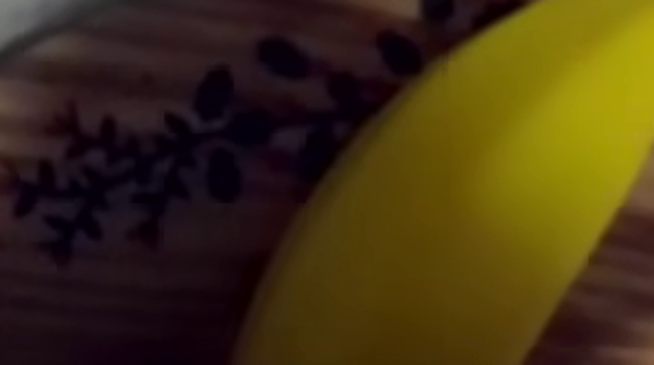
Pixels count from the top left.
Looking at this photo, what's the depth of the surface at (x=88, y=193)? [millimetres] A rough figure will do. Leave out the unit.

116

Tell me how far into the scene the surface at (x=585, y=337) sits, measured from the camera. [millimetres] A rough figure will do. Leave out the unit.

140

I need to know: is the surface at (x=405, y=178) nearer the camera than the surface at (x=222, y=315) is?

yes

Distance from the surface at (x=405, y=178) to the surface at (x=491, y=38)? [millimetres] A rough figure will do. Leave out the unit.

20

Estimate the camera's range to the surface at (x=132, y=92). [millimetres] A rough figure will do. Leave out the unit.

112

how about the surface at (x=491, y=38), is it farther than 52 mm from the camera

yes

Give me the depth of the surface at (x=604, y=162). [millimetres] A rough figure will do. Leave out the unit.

92

